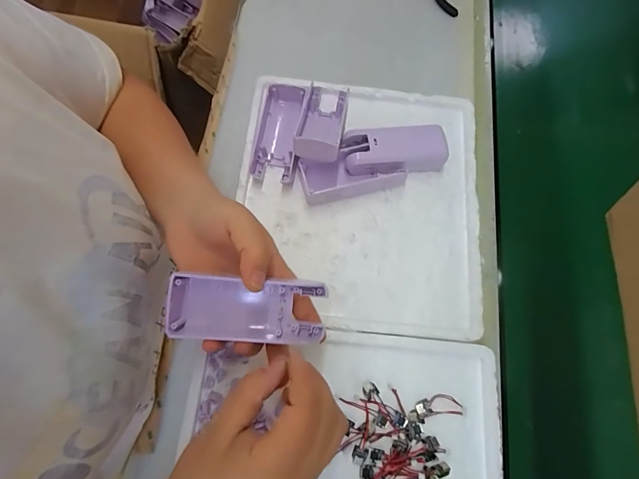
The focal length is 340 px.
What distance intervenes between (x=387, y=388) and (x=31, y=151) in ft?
1.05

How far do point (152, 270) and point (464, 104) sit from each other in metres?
0.37

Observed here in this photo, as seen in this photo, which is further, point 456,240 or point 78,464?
point 456,240

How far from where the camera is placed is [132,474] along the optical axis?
0.969 ft

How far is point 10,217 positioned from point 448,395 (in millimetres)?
351

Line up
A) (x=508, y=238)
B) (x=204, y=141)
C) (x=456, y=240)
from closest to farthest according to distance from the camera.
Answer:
(x=456, y=240), (x=204, y=141), (x=508, y=238)

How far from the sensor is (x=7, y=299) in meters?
0.19

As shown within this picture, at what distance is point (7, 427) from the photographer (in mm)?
175

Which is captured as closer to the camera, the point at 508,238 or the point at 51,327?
the point at 51,327

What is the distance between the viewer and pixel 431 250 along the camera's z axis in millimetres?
353

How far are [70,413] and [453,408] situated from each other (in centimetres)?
29.2

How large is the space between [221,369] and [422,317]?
0.634 feet

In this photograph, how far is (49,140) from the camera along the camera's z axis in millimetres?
223

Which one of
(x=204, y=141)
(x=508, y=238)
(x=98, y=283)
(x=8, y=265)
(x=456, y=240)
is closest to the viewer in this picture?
(x=8, y=265)

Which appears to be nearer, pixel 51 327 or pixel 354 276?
pixel 51 327

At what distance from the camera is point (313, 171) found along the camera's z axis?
373 millimetres

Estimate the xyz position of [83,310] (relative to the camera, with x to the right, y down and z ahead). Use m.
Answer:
(-0.147, 0.044, 0.215)

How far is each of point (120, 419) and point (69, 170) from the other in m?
0.17

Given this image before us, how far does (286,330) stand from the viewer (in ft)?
0.85

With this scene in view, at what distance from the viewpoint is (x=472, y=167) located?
376mm

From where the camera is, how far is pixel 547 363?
0.37m

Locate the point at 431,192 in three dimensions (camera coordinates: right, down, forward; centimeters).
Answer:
(12.3, -5.1, 37.4)

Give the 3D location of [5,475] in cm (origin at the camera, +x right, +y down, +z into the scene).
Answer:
(-16.1, 12.1, 17.7)
